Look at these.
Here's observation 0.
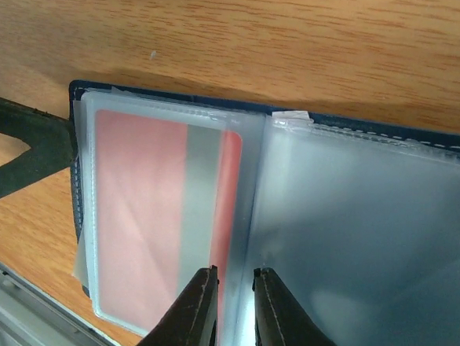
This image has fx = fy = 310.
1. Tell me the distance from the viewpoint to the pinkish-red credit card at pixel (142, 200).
About 10.3 centimetres.
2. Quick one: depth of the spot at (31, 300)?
Estimated at 20.7 centimetres.
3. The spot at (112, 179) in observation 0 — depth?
Looks like 10.7 centimetres.
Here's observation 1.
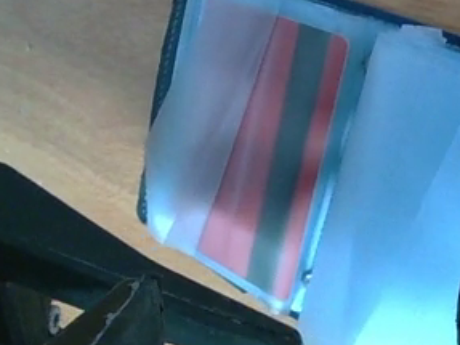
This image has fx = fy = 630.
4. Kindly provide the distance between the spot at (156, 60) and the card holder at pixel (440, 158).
Around 12.2 centimetres.
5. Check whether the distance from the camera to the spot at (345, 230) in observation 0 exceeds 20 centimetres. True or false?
false
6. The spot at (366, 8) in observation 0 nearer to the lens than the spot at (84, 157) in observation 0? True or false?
true
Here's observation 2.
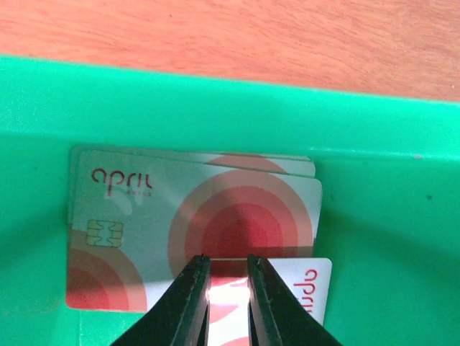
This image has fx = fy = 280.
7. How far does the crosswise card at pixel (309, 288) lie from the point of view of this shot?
10.7 centimetres, roughly.
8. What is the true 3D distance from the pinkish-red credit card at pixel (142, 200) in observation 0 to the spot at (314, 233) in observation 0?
5.7 centimetres or so.
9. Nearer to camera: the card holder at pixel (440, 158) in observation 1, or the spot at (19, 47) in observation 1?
The card holder at pixel (440, 158) in observation 1, by the look of it.
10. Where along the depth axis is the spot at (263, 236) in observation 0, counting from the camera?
I'd say 9.0 centimetres.
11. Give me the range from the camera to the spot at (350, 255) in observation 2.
Roughly 10.5 centimetres.
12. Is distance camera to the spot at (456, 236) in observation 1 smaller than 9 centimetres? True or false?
false
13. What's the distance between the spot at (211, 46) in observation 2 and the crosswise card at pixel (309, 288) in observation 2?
Roughly 10.4 centimetres in a straight line.
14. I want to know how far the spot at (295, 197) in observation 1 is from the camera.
Roughly 19.0 centimetres.
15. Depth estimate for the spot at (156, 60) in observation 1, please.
It's about 23.4 centimetres away.
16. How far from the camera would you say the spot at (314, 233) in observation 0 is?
8.3 centimetres, roughly.
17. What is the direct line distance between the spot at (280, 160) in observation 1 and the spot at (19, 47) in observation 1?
I'd say 15.7 centimetres.
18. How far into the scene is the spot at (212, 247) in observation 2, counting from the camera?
10.0 centimetres.
